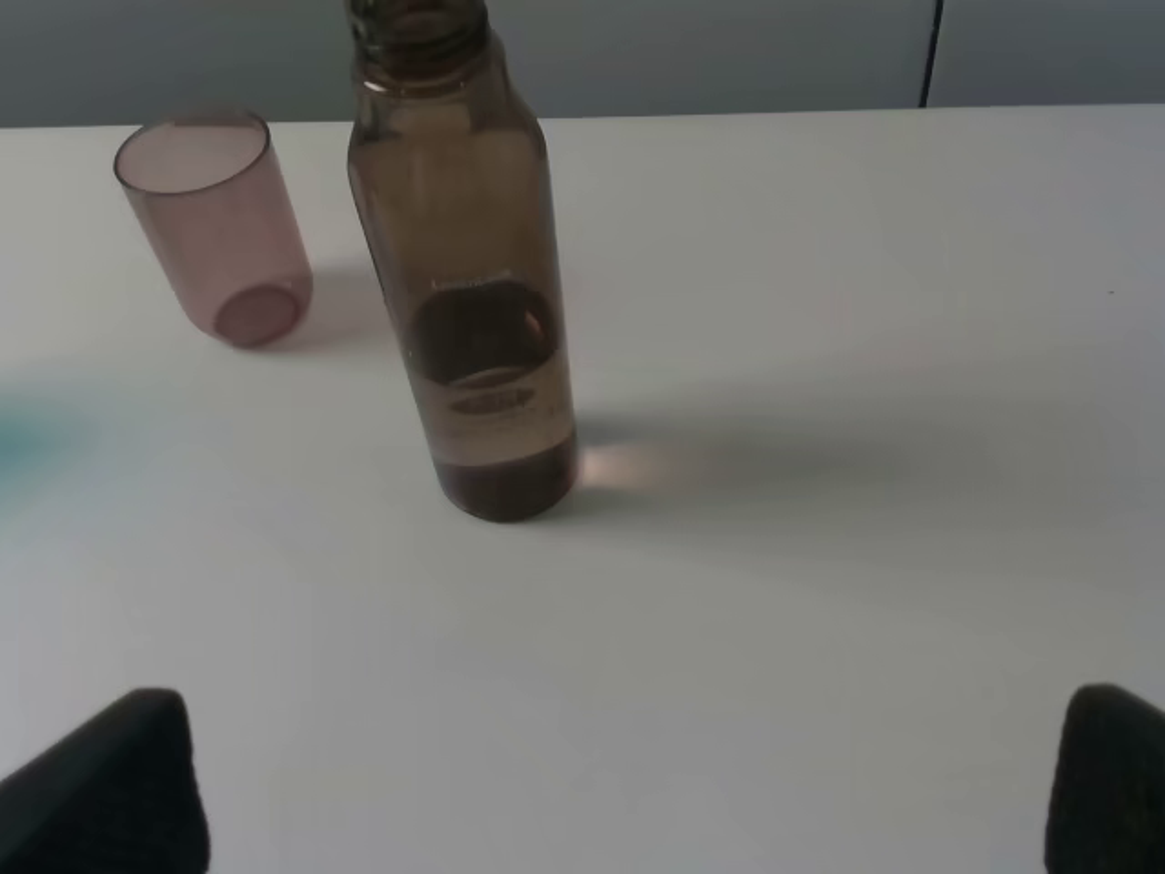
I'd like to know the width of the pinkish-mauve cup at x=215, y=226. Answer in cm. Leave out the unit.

7.0

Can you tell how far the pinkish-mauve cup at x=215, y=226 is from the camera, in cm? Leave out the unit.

52.2

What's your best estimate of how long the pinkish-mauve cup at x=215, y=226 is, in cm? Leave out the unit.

11.7

